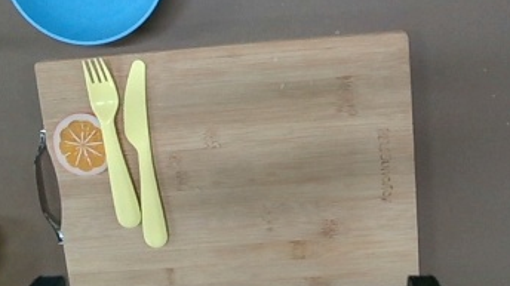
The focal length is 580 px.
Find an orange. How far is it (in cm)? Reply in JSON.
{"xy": [77, 143], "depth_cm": 51.4}
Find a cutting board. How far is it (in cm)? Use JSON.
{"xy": [280, 140], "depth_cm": 51.2}
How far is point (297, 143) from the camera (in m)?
0.51
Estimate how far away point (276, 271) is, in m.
0.53
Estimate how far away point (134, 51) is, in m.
0.52
